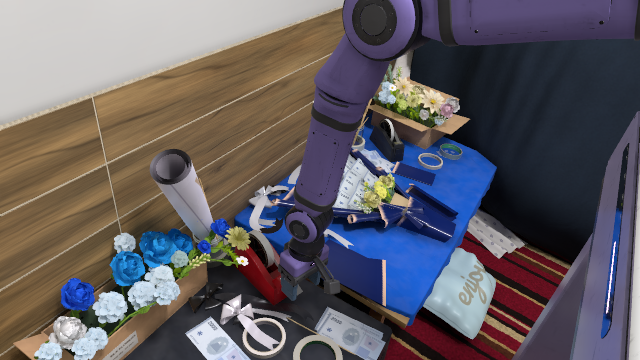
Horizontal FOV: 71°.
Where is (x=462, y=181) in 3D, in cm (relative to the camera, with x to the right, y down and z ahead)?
(49.0, 0.5, 153.4)

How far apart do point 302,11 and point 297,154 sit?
1.517ft

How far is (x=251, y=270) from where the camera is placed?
105.1cm

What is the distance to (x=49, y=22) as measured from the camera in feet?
2.111

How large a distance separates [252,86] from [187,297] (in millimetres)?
524

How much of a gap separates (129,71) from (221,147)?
33.8 cm

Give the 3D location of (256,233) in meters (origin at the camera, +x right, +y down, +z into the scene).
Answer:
(-0.147, 0.124, 1.034)

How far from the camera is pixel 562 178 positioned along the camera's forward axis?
147.0 cm

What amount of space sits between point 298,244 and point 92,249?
403 mm

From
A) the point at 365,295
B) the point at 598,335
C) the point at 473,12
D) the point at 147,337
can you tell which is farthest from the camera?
the point at 365,295

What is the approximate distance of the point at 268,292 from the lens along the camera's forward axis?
102.7cm

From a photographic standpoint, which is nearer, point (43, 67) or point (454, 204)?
point (43, 67)

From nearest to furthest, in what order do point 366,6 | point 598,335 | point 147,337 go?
point 598,335 → point 366,6 → point 147,337

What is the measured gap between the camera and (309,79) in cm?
133.6

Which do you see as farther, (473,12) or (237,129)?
(237,129)

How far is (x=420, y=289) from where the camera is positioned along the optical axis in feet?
3.687

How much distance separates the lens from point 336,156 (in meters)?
0.722

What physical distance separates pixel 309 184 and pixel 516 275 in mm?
1193

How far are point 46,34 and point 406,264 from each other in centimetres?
93.6

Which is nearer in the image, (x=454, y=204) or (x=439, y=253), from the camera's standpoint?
(x=439, y=253)

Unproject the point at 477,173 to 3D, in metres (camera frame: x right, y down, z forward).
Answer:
(0.560, -0.023, 1.586)

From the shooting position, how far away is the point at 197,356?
0.915 m

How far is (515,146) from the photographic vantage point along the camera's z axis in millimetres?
1562
